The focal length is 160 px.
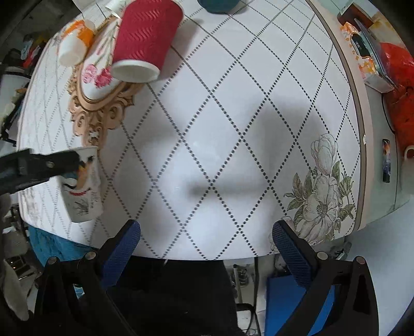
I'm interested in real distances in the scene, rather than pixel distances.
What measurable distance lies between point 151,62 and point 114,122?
0.324 ft

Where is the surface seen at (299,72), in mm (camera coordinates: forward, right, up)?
(159, 132, 147)

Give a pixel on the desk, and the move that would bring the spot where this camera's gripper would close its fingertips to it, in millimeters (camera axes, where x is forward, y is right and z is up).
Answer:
(233, 129), offset (45, 30, 89)

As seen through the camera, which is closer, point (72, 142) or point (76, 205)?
point (76, 205)

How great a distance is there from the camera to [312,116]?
164mm

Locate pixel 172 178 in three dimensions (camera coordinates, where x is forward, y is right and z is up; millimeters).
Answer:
(183, -40, -3)

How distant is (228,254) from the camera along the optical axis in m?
0.186

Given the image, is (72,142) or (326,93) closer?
(326,93)

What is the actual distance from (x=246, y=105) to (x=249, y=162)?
0.068 metres

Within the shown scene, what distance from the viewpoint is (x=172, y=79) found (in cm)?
17.3

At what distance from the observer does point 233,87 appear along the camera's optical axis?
0.169 meters

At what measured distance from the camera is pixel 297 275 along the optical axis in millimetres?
65

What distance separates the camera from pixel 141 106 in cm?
17.9

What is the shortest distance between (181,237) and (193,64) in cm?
22.3

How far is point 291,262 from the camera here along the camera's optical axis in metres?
0.074

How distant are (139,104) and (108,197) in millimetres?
134

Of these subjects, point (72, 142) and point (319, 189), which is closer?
point (319, 189)

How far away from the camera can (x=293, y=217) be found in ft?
0.578
